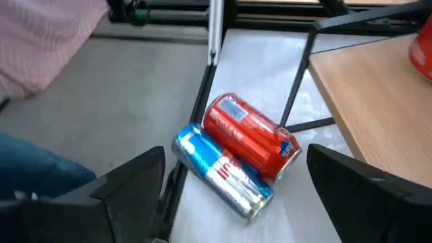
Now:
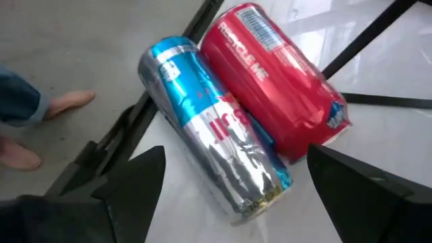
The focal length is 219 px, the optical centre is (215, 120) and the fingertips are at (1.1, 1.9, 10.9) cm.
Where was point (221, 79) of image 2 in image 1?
[220, 143]
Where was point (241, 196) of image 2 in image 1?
[244, 208]
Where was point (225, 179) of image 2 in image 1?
[234, 201]
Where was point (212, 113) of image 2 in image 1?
[218, 164]
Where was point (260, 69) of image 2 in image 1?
[239, 132]
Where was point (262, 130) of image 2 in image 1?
[250, 166]
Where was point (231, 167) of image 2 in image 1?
[236, 193]
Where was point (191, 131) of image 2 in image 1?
[209, 178]
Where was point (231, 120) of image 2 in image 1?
[229, 166]
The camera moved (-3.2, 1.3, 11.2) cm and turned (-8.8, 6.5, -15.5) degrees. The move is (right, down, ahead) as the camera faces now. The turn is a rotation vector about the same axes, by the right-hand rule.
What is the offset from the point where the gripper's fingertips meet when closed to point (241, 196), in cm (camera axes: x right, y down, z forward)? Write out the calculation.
Same point in image 1: (244, 208)
Lens distortion: small
Corrected for the turn = (244, 208) rotated by (8.8, -6.5, 15.5) degrees = (200, 172)
Shift in x = 200 - 241 = -41 px
Pixels from centre = 200 - 215 = -15 px
Depth = (focal length * move right - pixels from centre * move ahead) / shift = (219 * (-3.2) - (-15) * 11.2) / (-41) = (-700.8 - (-168)) / (-41) = -532.8 / (-41) = 13.0 cm
Right of the camera = (x - centre x) * depth / focal length = (241 - 215) * 13.0 / 219 = 1.5 cm
Down from the camera = (y - centre y) * depth / focal length = (196 - 120) * 13.0 / 219 = 4.5 cm
From the fingertips = (right, down, depth) - fingertips = (1.5, 4.5, 13.0) - (1.1, 1.9, 10.9) = (0.4, 2.6, 2.1) cm
Would the fingertips close on that exact spot? no
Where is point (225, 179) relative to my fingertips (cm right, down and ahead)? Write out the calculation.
Same point in image 1: (234, 201)
Lens distortion: small
Corrected for the turn = (234, 201) rotated by (8.8, -6.5, 15.5) degrees = (192, 164)
Shift in x = 192 - 225 = -33 px
Pixels from centre = 192 - 215 = -23 px
Depth = (focal length * move right - pixels from centre * move ahead) / shift = (219 * (-3.2) - (-23) * 11.2) / (-33) = (-700.8 - (-257.6)) / (-33) = -443.2 / (-33) = 13.4 cm
Right of the camera = (x - centre x) * depth / focal length = (225 - 215) * 13.4 / 219 = 0.6 cm
Down from the camera = (y - centre y) * depth / focal length = (179 - 120) * 13.4 / 219 = 3.6 cm
From the fingertips = (right, down, depth) - fingertips = (0.6, 3.6, 13.4) - (1.1, 1.9, 10.9) = (-0.5, 1.7, 2.5) cm
Would the fingertips close on that exact spot? no
